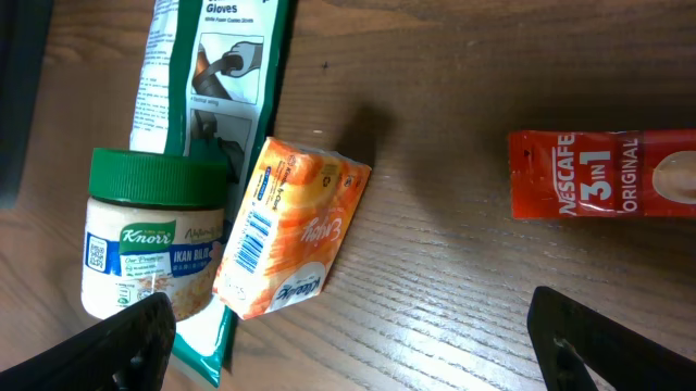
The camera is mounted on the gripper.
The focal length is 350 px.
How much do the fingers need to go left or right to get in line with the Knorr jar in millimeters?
90 left

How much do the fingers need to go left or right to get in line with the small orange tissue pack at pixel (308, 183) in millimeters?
14 left

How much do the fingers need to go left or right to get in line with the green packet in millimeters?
80 left

